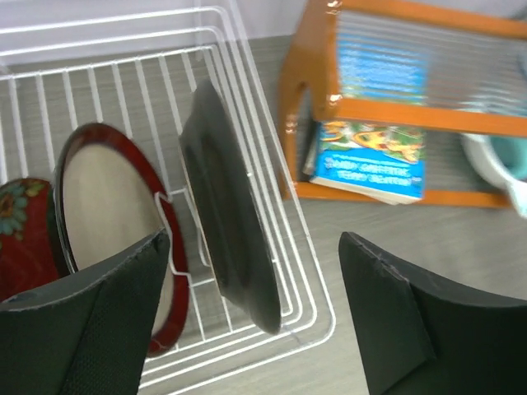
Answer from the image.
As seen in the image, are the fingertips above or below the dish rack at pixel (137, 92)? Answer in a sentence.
In the image, the fingertips are below the dish rack at pixel (137, 92).
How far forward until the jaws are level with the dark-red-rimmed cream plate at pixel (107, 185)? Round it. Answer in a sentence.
For the fingertips to be even with the dark-red-rimmed cream plate at pixel (107, 185), the arm must advance 11 centimetres.
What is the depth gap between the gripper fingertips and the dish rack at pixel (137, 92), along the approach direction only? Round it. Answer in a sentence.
The remaining forward travel before the fingers are even with the dish rack at pixel (137, 92) is 30 centimetres.
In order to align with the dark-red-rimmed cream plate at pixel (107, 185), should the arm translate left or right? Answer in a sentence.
In the photo, the dark-red-rimmed cream plate at pixel (107, 185) is found to the left of the gripper.
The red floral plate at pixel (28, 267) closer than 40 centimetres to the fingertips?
Yes.
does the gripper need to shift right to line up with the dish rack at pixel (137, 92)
No.
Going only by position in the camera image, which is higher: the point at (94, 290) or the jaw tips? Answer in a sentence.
The jaw tips are higher in the camera image.
